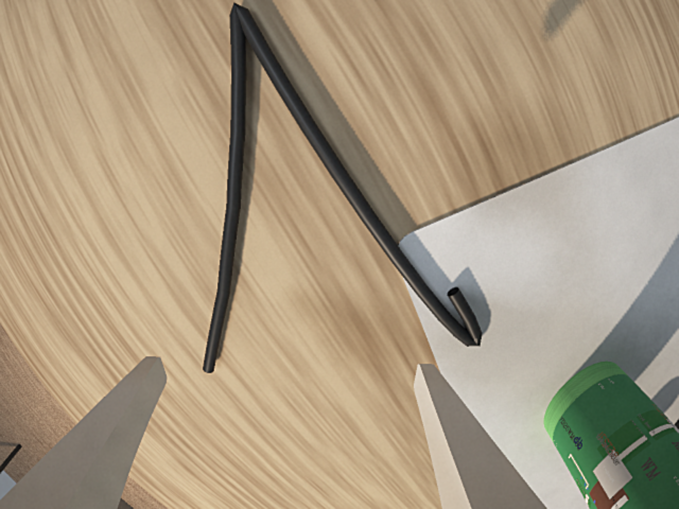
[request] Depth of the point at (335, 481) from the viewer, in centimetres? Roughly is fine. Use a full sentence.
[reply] The point at (335, 481) sits 20 centimetres from the camera.
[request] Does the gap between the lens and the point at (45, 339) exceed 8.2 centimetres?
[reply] Yes
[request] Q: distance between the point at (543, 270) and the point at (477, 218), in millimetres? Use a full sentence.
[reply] The point at (543, 270) and the point at (477, 218) are 46 millimetres apart.
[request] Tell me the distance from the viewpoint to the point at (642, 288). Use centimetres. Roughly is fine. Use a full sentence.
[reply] In this image, the depth of the point at (642, 288) is roughly 15 centimetres.
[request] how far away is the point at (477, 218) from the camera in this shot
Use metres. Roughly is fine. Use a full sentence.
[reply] Looking through the camera, the point at (477, 218) is about 0.14 metres away.
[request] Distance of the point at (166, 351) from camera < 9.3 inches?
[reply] Yes
